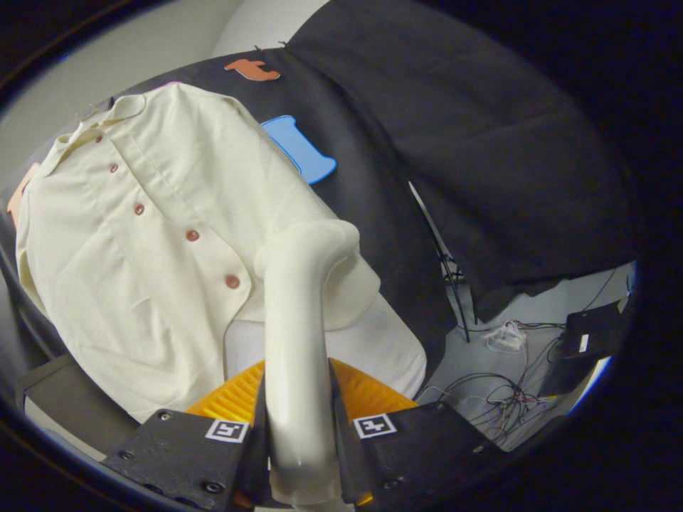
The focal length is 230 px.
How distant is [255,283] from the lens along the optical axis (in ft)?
0.746

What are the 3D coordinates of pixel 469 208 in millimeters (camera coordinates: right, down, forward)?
(536, -226, 840)

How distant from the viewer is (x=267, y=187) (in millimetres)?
250

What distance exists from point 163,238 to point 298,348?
20.0 centimetres

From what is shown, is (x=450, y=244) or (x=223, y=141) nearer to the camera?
(x=223, y=141)

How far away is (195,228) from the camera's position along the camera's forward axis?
0.215m

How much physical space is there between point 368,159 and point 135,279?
28.97 inches

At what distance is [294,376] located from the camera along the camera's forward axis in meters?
0.095

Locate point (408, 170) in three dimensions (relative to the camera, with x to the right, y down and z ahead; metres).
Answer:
(0.281, -0.390, 0.855)

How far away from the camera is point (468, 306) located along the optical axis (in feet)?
4.101

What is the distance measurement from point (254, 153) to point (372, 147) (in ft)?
1.974

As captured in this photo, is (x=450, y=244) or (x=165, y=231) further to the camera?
(x=450, y=244)

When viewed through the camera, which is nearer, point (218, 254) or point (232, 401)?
point (232, 401)

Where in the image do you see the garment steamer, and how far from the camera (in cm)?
(296, 342), 10.8 cm

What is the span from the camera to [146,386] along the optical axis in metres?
0.146

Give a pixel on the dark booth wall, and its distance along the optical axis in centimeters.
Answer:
(452, 142), 69.3 centimeters

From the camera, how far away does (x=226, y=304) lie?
21.3 centimetres

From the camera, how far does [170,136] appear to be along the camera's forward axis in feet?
0.706

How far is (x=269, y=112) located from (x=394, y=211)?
1.930ft

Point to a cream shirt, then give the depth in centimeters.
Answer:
(139,249), 18.1 centimeters
